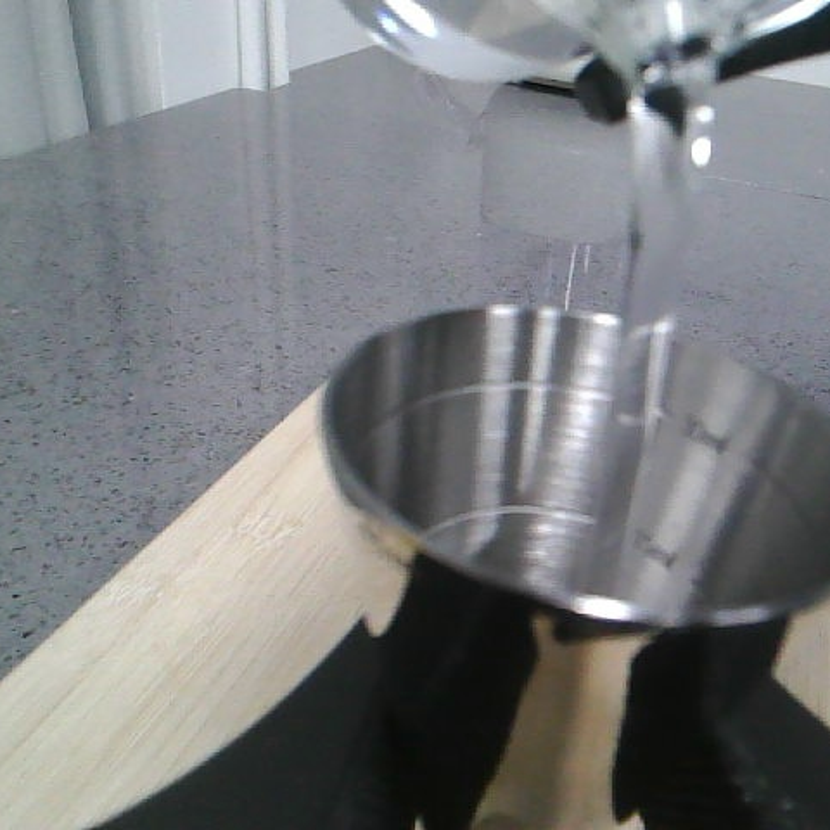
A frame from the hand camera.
The sideways and vertical offset from the gripper's axis to the lip near (651,78) is 1.2 centimeters to the right and 7.0 centimeters up.
The lip near (651,78) has a depth from the camera of 8.7 centimeters.
